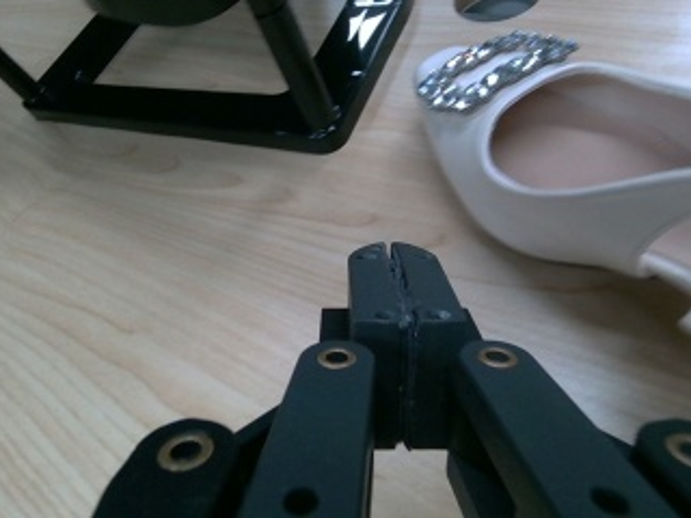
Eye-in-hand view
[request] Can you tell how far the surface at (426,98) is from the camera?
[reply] Roughly 0.191 metres.
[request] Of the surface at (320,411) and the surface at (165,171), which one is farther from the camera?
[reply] The surface at (165,171).
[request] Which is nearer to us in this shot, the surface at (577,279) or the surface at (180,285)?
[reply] The surface at (577,279).
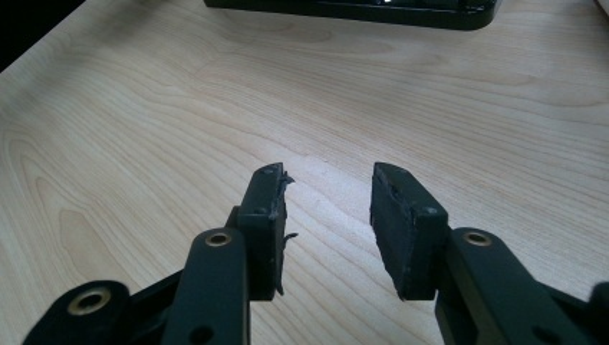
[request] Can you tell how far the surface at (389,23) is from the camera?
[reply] Roughly 0.219 metres.
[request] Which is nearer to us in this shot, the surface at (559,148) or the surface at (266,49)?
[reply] The surface at (559,148).
